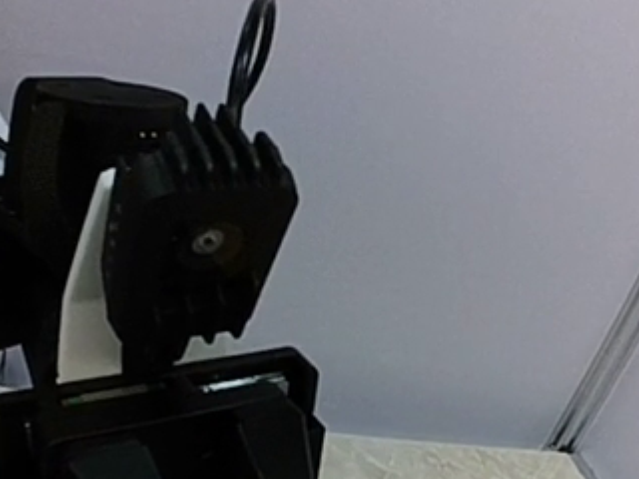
The scene depth at pixel (x=352, y=338) is 75 centimetres.
The distance from the camera to pixel (x=32, y=176) comes out to 22 centimetres.
Pixel (x=628, y=428) sits 78 centimetres from the camera.
